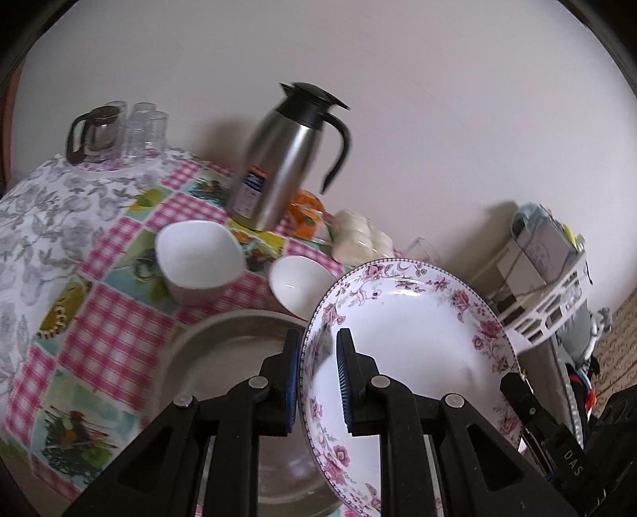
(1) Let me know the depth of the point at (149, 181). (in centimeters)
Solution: 37.6cm
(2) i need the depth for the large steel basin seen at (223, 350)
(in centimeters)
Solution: 23.3cm
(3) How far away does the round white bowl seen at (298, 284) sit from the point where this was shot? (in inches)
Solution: 14.9in
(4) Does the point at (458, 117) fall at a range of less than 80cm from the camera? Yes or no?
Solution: yes
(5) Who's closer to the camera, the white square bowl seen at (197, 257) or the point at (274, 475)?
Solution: the point at (274, 475)
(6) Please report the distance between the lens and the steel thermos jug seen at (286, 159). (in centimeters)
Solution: 35.9cm
